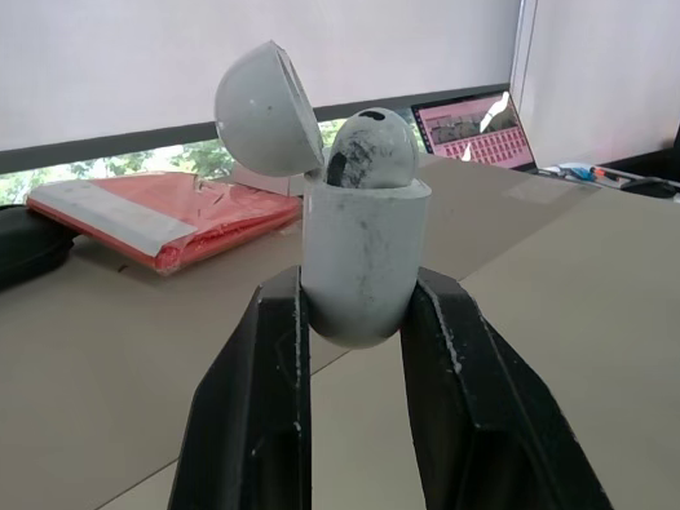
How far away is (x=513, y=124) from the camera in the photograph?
115.8 centimetres

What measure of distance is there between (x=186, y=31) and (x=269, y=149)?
2.520 ft

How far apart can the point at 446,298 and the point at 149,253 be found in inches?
13.02

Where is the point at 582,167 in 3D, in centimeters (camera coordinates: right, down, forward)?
(60.4, -22.0, 129.6)

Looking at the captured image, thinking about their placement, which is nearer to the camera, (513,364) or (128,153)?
(513,364)

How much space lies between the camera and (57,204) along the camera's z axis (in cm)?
41.9

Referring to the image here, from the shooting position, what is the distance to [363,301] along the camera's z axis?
0.274 ft

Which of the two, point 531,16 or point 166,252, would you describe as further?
point 531,16

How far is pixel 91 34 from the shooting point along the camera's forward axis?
660 mm

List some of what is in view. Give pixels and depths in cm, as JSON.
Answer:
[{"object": "white rounded earbud case", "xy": [362, 252], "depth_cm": 8.1}]

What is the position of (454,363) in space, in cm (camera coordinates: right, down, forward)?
(1.5, 1.5, 6.9)

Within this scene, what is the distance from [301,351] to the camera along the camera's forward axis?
0.072m

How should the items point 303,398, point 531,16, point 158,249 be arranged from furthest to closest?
point 531,16 > point 158,249 > point 303,398

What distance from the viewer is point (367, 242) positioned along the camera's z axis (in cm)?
8.0

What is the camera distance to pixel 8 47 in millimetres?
601

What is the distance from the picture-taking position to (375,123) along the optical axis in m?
0.082

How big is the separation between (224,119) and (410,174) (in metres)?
0.032

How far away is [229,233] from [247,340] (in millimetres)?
353
